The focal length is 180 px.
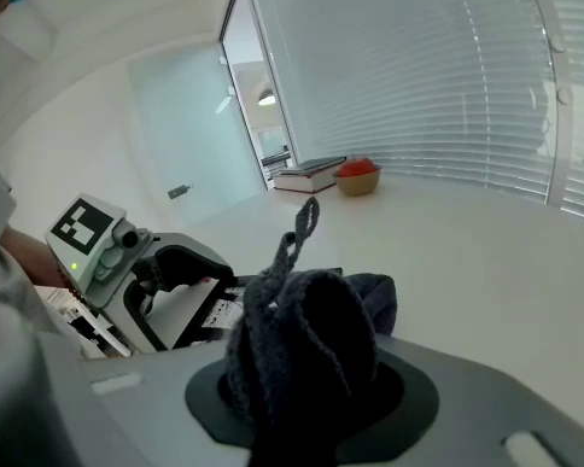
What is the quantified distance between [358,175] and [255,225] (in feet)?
0.830

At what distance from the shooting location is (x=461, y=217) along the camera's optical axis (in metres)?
0.211

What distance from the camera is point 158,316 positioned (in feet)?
0.711

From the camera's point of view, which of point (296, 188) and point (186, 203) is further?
point (186, 203)

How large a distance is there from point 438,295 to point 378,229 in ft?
0.458

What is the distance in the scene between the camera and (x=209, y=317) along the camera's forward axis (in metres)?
0.179

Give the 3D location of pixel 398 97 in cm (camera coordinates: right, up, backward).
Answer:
(27.5, 37.6, -37.6)

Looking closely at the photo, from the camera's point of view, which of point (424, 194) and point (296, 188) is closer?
point (424, 194)

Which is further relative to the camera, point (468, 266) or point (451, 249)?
point (451, 249)

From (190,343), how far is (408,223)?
31.9 cm

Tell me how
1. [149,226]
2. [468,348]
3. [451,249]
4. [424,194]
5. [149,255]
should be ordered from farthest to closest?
1. [149,226]
2. [424,194]
3. [149,255]
4. [451,249]
5. [468,348]

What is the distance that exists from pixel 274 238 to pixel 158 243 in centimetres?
18.0

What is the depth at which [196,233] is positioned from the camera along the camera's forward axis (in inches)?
20.66

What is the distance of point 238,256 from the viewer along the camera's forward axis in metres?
0.306

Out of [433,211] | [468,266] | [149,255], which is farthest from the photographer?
[433,211]

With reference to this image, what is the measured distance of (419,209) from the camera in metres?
0.271

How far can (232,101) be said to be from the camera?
5.148 feet

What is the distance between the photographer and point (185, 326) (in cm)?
18.4

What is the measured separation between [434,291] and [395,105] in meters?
0.516

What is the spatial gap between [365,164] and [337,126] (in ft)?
1.324

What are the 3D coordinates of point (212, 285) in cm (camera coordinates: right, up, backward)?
(-11.0, -7.0, -24.1)

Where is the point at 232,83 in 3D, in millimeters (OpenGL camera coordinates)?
(-630, 1471, -1511)

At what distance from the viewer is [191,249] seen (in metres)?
0.220
